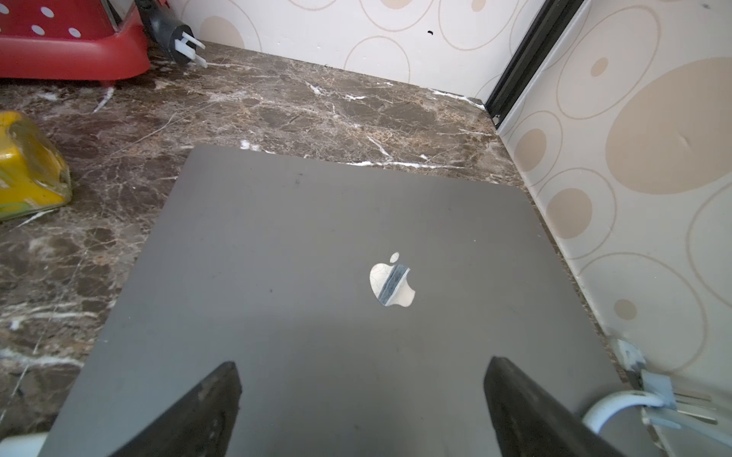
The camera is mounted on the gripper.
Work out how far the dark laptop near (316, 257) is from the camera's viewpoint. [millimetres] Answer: 173 millimetres
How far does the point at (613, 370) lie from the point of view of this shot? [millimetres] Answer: 173 millimetres
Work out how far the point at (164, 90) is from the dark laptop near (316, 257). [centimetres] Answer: 23.5 centimetres
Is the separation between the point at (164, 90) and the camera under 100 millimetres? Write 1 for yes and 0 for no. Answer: 0
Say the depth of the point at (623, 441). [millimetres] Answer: 148 millimetres
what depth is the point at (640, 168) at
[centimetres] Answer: 25.1 centimetres
